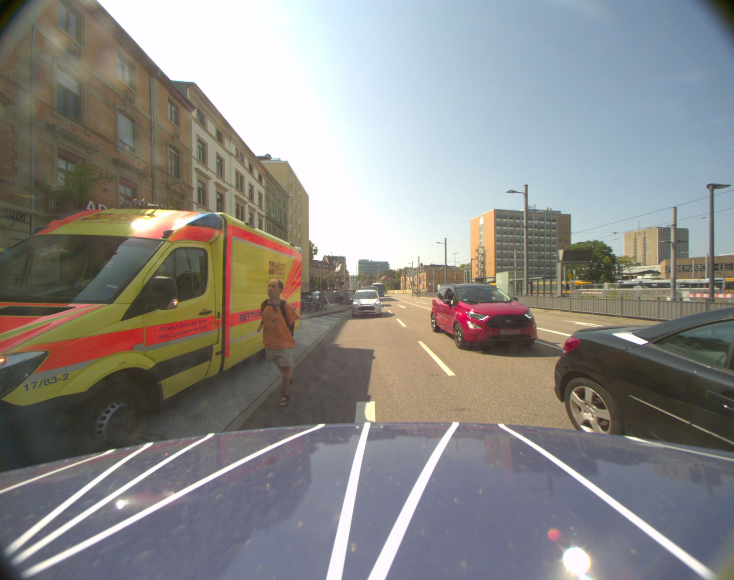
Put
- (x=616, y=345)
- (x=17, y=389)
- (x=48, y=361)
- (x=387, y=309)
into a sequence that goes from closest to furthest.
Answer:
(x=17, y=389) → (x=48, y=361) → (x=616, y=345) → (x=387, y=309)

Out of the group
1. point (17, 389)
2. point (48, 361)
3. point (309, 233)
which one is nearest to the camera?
point (17, 389)

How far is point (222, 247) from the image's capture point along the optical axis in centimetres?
361

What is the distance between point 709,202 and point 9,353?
15.5 meters

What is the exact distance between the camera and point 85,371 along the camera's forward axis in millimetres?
2130

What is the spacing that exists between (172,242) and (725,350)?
483cm

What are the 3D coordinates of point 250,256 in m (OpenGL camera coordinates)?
(-2.02, 0.59, -4.56)

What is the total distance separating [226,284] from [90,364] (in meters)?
1.74

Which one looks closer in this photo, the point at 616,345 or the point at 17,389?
the point at 17,389

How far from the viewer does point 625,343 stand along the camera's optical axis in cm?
268

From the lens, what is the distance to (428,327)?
10.7 m

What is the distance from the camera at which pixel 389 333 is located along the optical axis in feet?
31.5

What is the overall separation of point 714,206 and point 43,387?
15.4 metres

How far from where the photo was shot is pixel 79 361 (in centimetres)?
209

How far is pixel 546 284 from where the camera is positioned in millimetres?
32155

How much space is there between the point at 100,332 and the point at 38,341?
332mm

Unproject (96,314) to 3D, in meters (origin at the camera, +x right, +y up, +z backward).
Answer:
(-2.39, -0.22, -2.32)

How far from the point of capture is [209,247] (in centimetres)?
360

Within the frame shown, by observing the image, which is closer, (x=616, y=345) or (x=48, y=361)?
(x=48, y=361)

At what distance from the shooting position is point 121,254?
2.80m

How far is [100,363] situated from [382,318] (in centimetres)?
1262

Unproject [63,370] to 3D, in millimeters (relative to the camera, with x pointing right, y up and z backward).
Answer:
(-2306, -616, -1995)

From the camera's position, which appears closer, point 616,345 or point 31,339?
point 31,339
